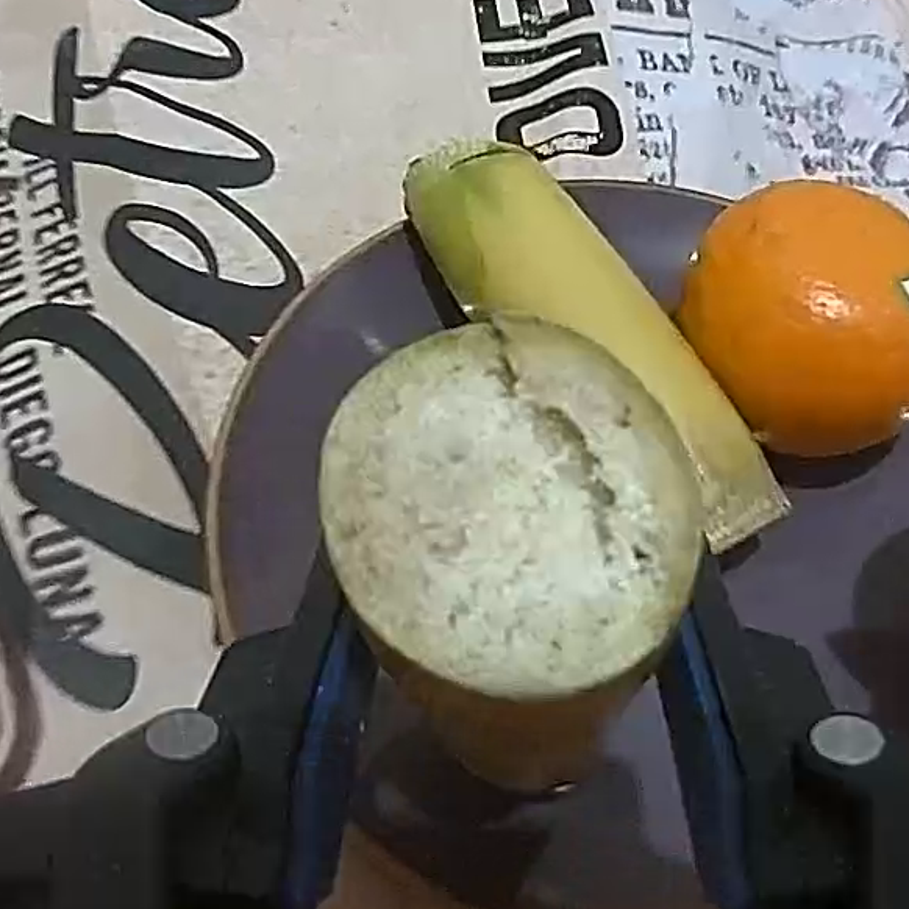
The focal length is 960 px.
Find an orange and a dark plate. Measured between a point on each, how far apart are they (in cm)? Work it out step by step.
Orange: at (817, 302), depth ≈ 19.9 cm
Dark plate: at (592, 866), depth ≈ 15.9 cm
Difference across the image ≈ 11.7 cm
Depth difference = 19.9 - 15.9 = 4.0 cm
Total distance = √(difference across the image² + depth difference²) = √(11.7² + 4.0²) = 12.4 cm
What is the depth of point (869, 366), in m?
0.197
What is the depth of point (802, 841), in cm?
6.9
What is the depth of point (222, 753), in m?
0.074
